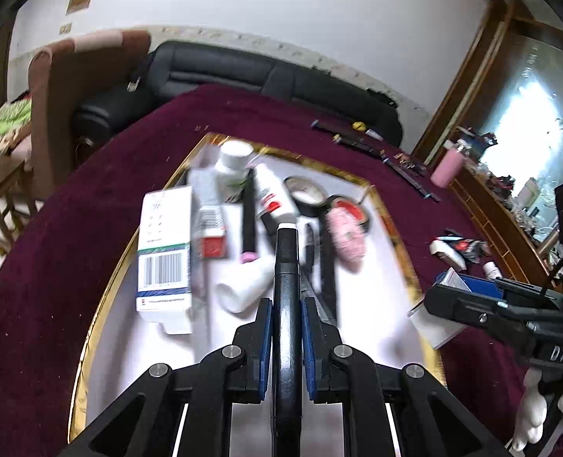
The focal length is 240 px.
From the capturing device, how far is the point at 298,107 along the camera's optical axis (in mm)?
646

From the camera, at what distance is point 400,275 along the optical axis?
0.716 ft

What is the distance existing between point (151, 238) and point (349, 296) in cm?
17.1

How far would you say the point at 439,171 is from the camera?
2.078ft

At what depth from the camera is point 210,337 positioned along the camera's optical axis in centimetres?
14.0

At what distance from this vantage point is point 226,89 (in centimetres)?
57.7

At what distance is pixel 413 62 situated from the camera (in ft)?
4.19

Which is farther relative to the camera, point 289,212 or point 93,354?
point 289,212

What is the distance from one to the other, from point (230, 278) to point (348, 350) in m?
0.10

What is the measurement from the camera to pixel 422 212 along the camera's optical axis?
0.42m

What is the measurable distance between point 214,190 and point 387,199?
31.7cm

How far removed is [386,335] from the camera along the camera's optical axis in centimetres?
18.6

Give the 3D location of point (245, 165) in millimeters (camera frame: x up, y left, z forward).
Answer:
(59, 34, 216)

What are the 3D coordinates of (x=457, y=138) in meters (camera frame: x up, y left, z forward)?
(0.593, -1.100, 1.117)

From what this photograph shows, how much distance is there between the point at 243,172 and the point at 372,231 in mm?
168

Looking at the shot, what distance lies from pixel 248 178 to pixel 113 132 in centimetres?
106.3

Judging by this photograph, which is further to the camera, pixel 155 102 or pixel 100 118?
pixel 155 102

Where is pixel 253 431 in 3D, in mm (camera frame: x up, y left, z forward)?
(-120, 17, 102)

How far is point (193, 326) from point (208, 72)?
152.3 cm

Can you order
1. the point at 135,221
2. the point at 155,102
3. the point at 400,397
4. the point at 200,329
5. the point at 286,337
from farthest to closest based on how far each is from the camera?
the point at 155,102 → the point at 135,221 → the point at 200,329 → the point at 286,337 → the point at 400,397

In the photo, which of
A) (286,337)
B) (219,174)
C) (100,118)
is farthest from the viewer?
(100,118)

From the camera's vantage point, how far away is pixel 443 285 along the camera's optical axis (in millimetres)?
107

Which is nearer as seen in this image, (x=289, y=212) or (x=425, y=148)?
(x=289, y=212)
